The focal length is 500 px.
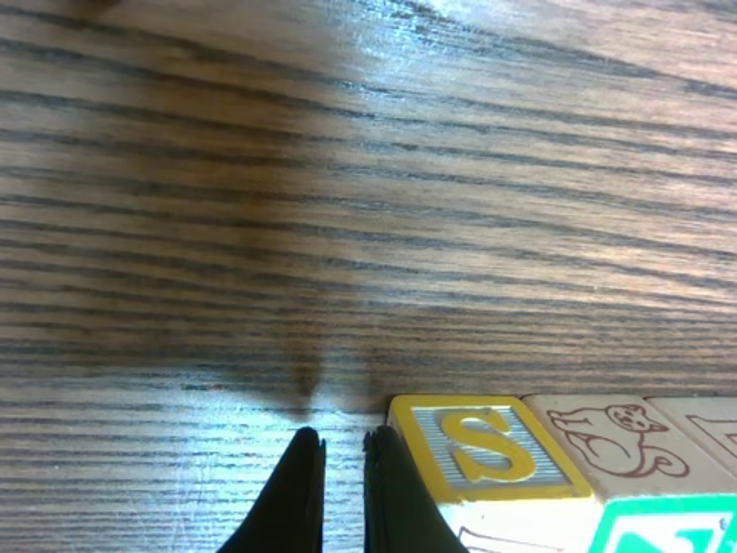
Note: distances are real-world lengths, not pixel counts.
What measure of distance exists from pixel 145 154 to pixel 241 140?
16 millimetres

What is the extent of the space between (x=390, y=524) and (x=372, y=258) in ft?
0.153

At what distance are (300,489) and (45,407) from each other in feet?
0.191

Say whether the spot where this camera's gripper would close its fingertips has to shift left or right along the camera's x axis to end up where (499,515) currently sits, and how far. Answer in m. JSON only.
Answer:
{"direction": "right", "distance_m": 0.028}

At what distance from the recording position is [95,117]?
7.6 centimetres

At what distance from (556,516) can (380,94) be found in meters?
0.075

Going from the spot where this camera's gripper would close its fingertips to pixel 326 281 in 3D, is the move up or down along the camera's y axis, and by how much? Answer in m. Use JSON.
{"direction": "up", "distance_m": 0.033}

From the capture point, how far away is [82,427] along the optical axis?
0.095 metres

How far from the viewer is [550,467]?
0.088m

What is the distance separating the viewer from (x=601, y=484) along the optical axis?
8.7cm

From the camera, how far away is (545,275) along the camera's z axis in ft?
0.333

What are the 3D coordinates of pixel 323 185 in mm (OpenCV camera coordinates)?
(-8, -16, 87)

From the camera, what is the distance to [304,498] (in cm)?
6.7

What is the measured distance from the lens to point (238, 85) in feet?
0.258

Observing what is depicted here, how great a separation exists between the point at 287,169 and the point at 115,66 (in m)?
0.031

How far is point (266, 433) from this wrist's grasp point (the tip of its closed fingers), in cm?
1.7

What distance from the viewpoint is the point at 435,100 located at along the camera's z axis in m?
0.085

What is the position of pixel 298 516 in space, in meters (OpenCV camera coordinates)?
(-0.009, 0.031, 0.063)

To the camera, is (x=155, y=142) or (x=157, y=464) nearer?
(x=155, y=142)

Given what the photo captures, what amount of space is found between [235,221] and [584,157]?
0.064m

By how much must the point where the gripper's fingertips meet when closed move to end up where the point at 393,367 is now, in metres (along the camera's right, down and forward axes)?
(0.012, -0.015, 0.008)

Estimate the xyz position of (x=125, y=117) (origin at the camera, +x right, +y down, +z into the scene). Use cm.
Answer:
(-3.9, -2.5, 7.7)

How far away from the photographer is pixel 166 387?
0.313 ft
